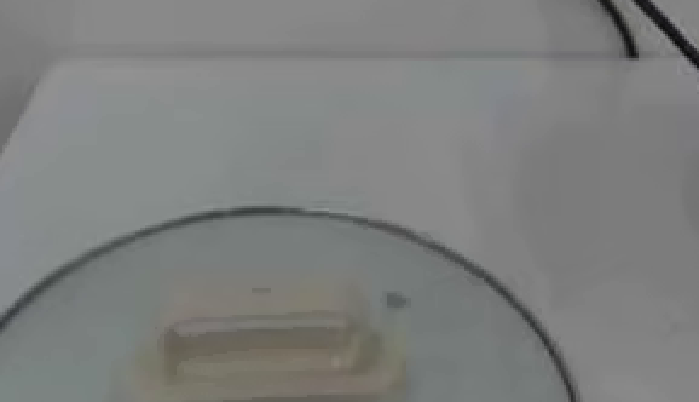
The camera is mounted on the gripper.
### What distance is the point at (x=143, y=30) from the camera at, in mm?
roughly 579 mm

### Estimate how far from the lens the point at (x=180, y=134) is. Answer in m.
roughly 0.512 m

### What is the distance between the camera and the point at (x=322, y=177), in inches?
roughly 19.0 in

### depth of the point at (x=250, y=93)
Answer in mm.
roughly 561 mm

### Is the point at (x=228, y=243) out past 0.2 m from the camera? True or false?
true

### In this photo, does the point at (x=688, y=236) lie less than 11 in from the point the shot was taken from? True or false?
false

